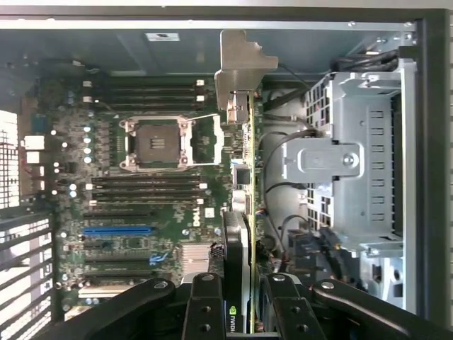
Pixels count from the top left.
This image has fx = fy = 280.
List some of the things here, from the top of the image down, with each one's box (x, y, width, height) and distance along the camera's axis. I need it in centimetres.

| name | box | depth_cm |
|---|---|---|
| green computer motherboard | [38, 74, 224, 245] | 37.6 |
| black memory slot | [105, 83, 90, 11] | 37.5 |
| black cable | [263, 88, 43, 24] | 39.5 |
| black memory slot | [105, 91, 90, 10] | 37.4 |
| black memory slot | [101, 96, 94, 10] | 37.5 |
| black memory slot | [109, 102, 94, 9] | 37.7 |
| black cable | [260, 130, 56, 122] | 31.9 |
| black memory slot | [92, 175, 109, 9] | 37.7 |
| black cable | [266, 182, 40, 11] | 39.2 |
| black memory slot | [95, 182, 103, 8] | 37.3 |
| black memory slot | [93, 190, 111, 9] | 37.6 |
| black memory slot | [96, 196, 103, 9] | 37.5 |
| blue expansion slot | [83, 226, 69, 10] | 37.3 |

